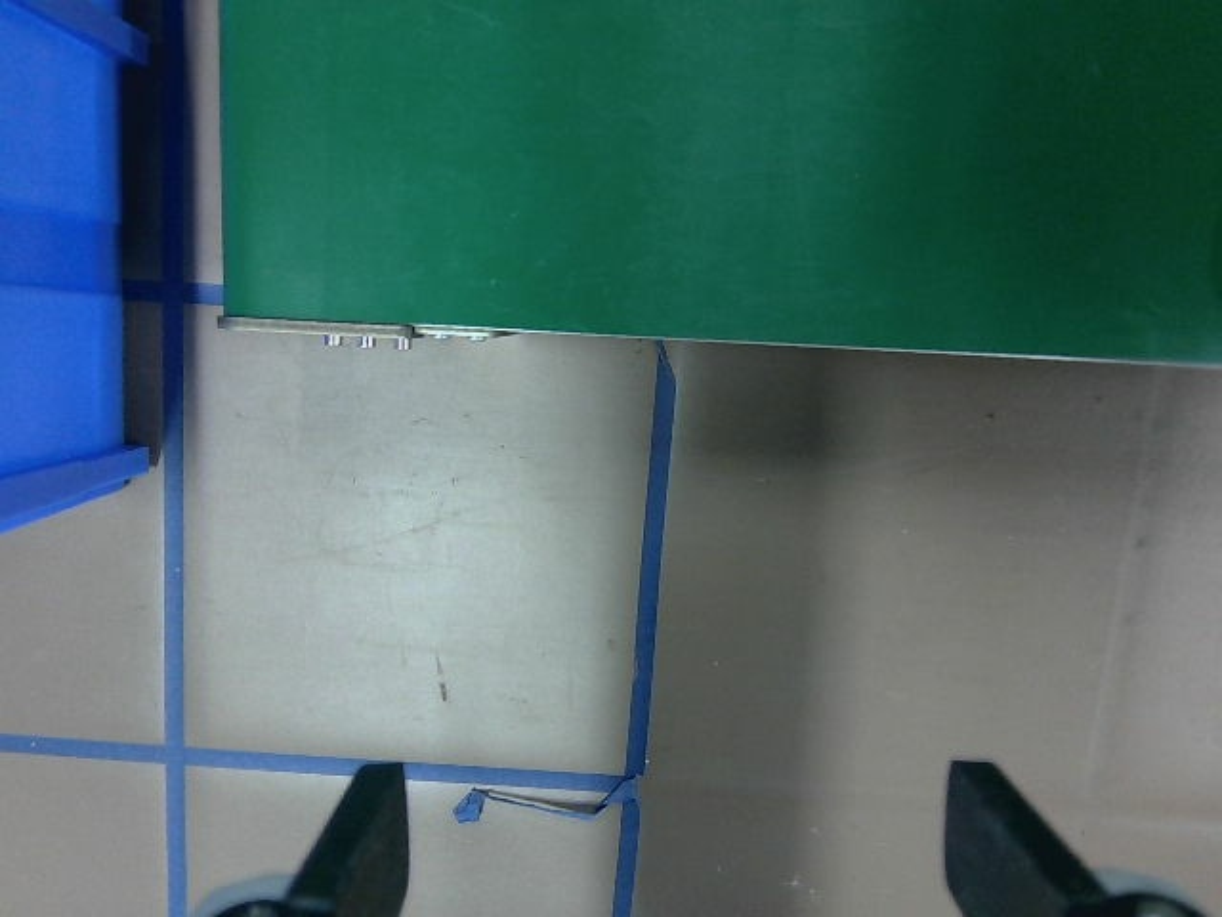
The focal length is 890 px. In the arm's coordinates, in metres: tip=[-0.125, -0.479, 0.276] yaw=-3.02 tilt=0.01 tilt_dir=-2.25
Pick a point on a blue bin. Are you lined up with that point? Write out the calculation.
Blue bin: at (65, 457)
Going straight down, the gripper lands at: (640, 517)
Error right in the picture ≈ -0.250 m
Error up in the picture ≈ 0.043 m
Picture right, in the arm's axes = (cos(yaw), sin(yaw)) = (cos(-3.02), sin(-3.02)) = (-0.993, -0.121)
Picture up, in the arm's axes = (-sin(yaw), cos(yaw)) = (0.121, -0.993)
Move = error right × picture right + error up × picture up = -0.250 × (-0.993, -0.121) + 0.043 × (0.121, -0.993) = (0.253, -0.012) m
Goal = tip + move = (-0.125, -0.479) + (0.253, -0.012) = (0.128, -0.491) m
Distance to move = √(0.253² + (-0.012)²) = 0.253 m
Lined up (within 0.02 m)? 0.253 ≥ 0.02, so no
